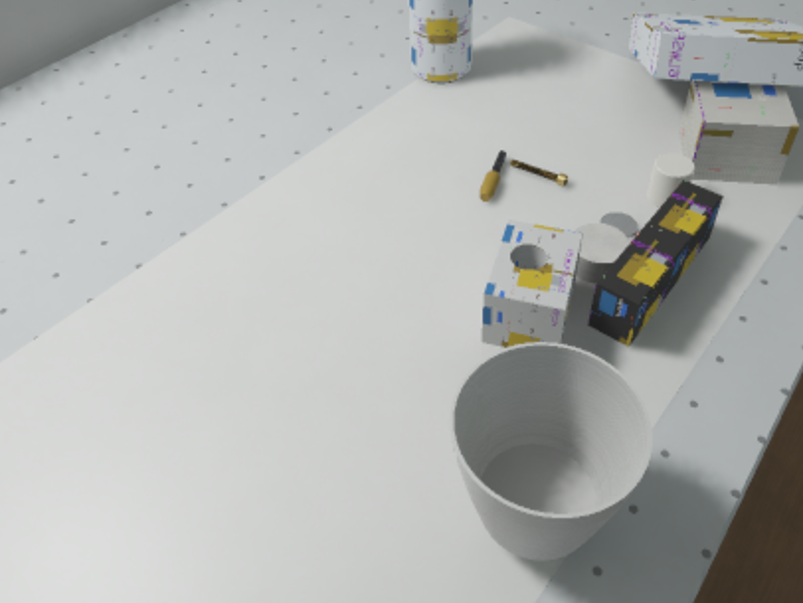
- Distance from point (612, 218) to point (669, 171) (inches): 2.0
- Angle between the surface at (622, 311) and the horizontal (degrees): 90
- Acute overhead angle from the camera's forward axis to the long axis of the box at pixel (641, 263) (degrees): 43
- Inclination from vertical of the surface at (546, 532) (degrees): 9
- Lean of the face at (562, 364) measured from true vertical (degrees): 8
